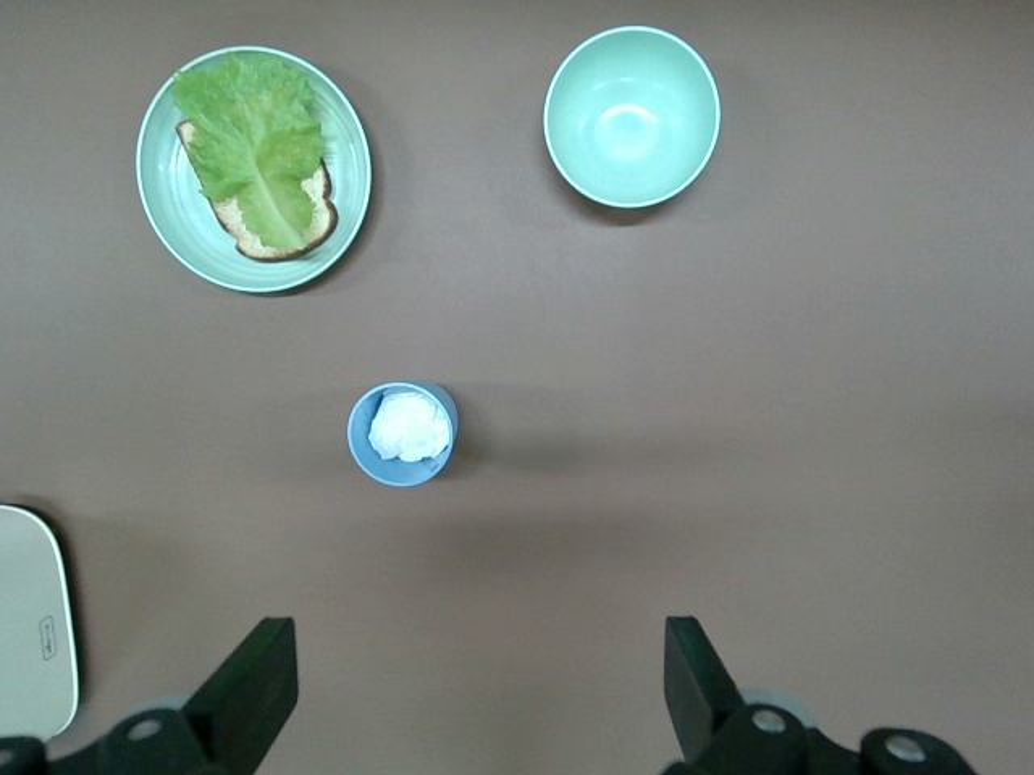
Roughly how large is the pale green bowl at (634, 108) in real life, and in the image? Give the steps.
Actual size ≈ 13.4 cm
Edge pixels: (568, 180), (696, 52)
Apparent size = √((696 − 568)² + (180 − 52)²) = 181 px
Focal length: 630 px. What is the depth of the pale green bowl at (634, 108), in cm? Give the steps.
Depth = focal length × actual size ÷ apparent size = 630 × 13.4 ÷ 181 = 46.6 cm
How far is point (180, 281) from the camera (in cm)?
55.4
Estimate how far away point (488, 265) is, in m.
0.543
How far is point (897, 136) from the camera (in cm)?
51.8
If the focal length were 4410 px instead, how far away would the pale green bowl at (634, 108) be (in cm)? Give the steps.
Depth = focal length × actual size ÷ apparent size = 4410 × 13.4 ÷ 181 = 326.5 cm
